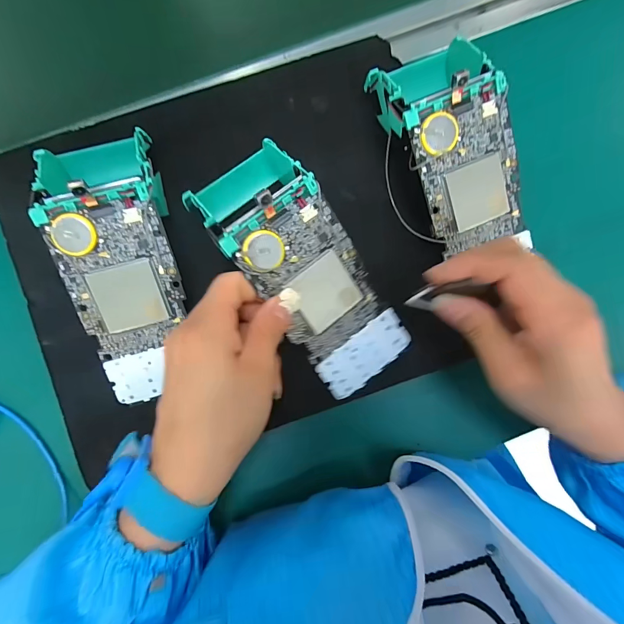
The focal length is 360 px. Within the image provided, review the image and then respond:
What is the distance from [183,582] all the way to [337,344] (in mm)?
158

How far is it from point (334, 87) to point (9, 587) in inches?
13.47

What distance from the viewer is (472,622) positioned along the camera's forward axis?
5.90 inches

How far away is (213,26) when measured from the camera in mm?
831

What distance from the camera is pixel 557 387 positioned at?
7.42 inches

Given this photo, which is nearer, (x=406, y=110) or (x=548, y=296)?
(x=548, y=296)

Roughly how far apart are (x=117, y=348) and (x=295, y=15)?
3.108 feet

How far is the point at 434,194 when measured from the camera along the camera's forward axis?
9.33 inches

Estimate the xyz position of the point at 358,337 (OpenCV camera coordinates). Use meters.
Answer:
(0.032, 0.017, 0.249)

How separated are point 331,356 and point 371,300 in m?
0.047

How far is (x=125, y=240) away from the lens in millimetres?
222

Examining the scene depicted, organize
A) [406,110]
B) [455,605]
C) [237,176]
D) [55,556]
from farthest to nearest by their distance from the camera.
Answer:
[237,176], [406,110], [55,556], [455,605]

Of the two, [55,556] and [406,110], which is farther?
[406,110]

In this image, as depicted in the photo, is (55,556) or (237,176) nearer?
(55,556)

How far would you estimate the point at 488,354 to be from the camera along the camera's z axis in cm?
20.1

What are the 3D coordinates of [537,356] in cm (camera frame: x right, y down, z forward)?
(11.4, 2.3, 18.5)

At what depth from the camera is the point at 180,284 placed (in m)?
0.235

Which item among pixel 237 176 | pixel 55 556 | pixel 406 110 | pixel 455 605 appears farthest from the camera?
pixel 237 176

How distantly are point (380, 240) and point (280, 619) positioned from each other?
0.224 m

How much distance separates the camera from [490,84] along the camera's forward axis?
225 millimetres

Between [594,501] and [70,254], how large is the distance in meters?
0.359

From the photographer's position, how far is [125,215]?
218mm

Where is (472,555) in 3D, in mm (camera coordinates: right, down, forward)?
(76, 115, 173)
